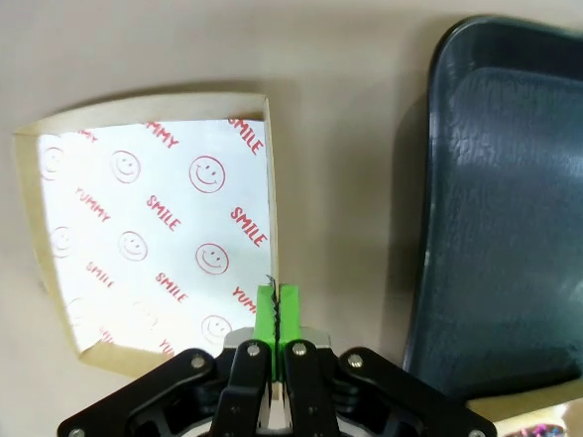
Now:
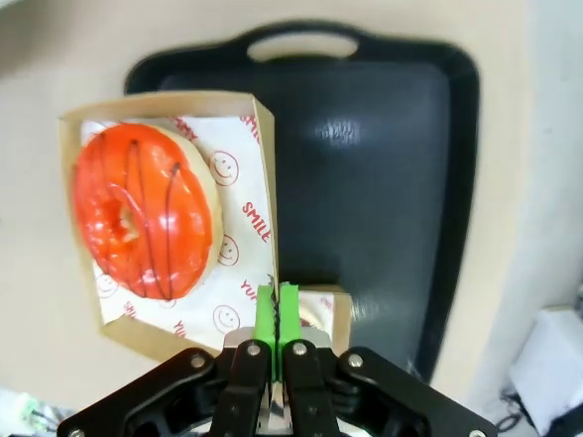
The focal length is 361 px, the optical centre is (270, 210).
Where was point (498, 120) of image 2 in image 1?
out of view
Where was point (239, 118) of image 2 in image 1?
moved
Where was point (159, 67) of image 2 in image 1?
[484, 47]
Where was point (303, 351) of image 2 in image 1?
on the gripper
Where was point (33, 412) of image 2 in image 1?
out of view
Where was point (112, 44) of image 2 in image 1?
out of view
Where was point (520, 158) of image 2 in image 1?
out of view
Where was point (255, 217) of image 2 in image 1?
moved
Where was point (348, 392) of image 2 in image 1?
on the gripper
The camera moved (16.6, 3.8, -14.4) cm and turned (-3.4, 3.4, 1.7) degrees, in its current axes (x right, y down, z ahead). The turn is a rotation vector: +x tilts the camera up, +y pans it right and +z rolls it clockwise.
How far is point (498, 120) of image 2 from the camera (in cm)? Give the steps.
Same point in image 1: out of view, so can't triangulate
Depth ≈ 27.7 cm
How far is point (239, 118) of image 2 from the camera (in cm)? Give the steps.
Same point in image 1: it moved, so can't triangulate
Depth ≈ 15.0 cm
